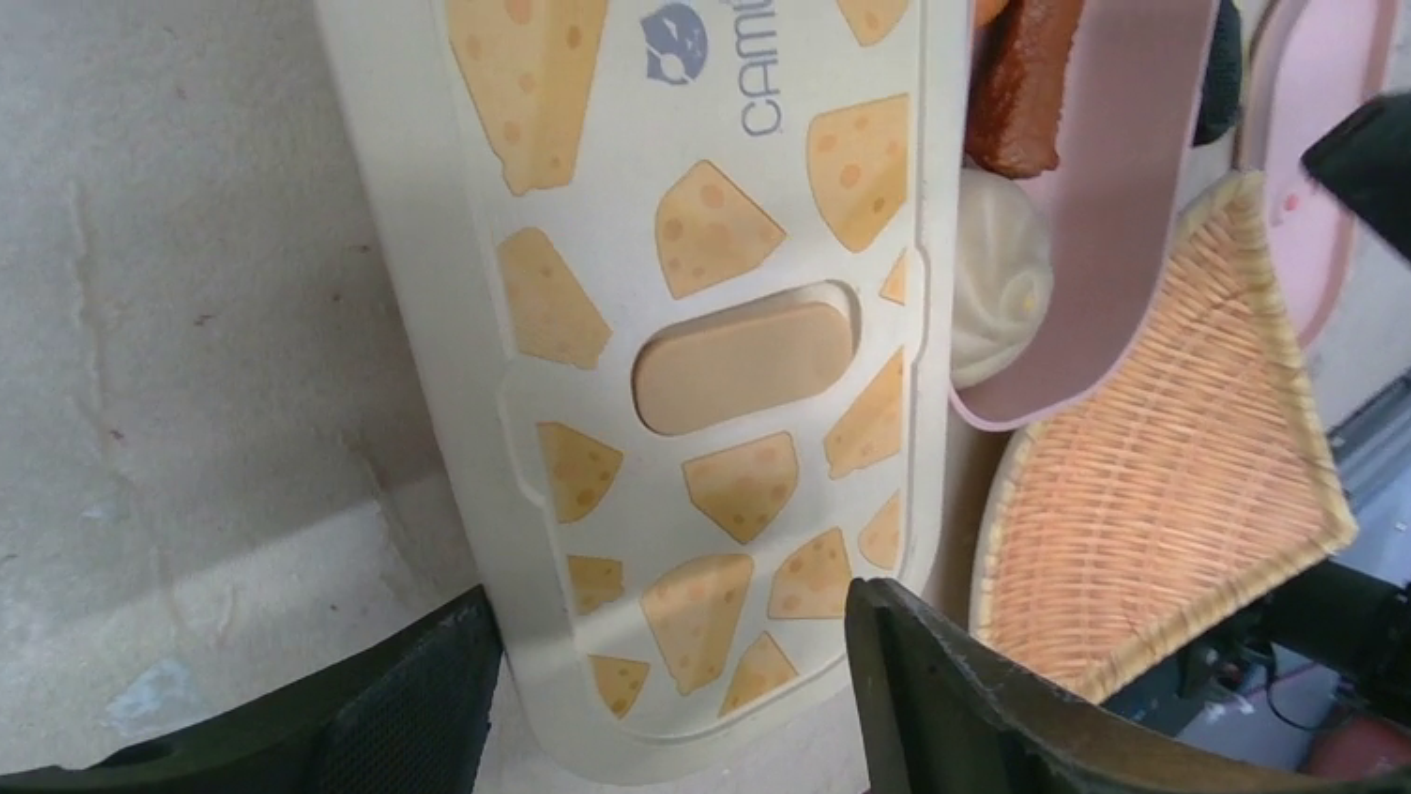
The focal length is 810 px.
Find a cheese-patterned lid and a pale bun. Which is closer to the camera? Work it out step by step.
Cheese-patterned lid: at (712, 357), depth ≈ 13.6 cm
Pale bun: at (1002, 282), depth ≈ 19.9 cm
Compare the depths: 13.6 < 19.9
Closer: cheese-patterned lid
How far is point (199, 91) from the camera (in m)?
0.13
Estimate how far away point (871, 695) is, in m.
0.14
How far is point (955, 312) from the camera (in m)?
0.20
